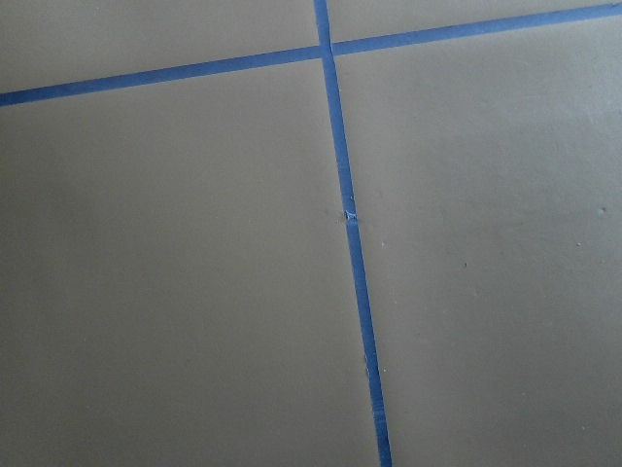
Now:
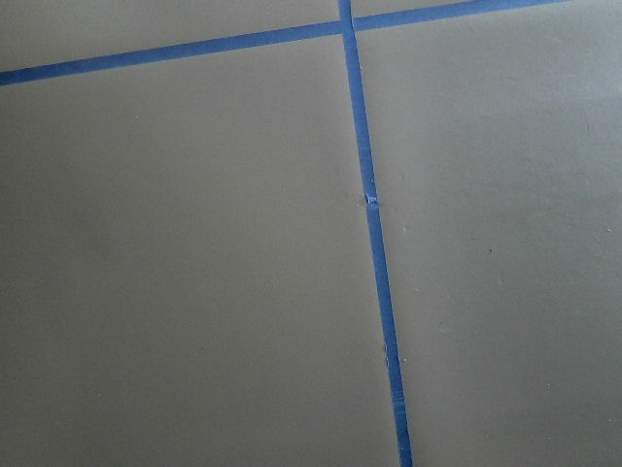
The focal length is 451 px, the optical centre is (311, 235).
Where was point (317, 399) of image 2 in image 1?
[300, 409]
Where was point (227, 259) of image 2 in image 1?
[213, 273]
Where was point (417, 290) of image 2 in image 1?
[395, 302]
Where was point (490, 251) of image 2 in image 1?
[465, 265]
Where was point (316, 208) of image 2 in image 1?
[298, 224]
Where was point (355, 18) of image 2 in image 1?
[333, 43]
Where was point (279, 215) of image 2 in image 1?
[262, 231]
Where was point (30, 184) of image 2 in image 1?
[22, 202]
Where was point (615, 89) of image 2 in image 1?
[583, 109]
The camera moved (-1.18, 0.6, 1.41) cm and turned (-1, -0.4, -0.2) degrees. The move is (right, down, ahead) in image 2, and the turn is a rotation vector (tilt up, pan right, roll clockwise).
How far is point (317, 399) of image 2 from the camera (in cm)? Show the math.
In image 1: (300, 409)
Lens distortion: small
Corrected for the turn = (300, 409) rotated by (1, 0.4, 0.2) degrees = (303, 400)
Shift in x = 303 - 317 = -14 px
Pixels from centre = 303 - 311 = -8 px
Depth = (focal length * move right - pixels from centre * move ahead) / shift = (451 * (-1.18) - (-8) * 1.41) / (-14) = (-532.18 - (-11.28)) / (-14) = -520.9 / (-14) = 37.2 cm
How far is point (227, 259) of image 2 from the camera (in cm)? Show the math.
In image 1: (213, 273)
Lens distortion: small
Corrected for the turn = (213, 273) rotated by (1, 0.4, 0.2) degrees = (216, 265)
Shift in x = 216 - 227 = -11 px
Pixels from centre = 216 - 311 = -95 px
Depth = (focal length * move right - pixels from centre * move ahead) / shift = (451 * (-1.18) - (-95) * 1.41) / (-11) = (-532.18 - (-133.95)) / (-11) = -398.23 / (-11) = 36.2 cm
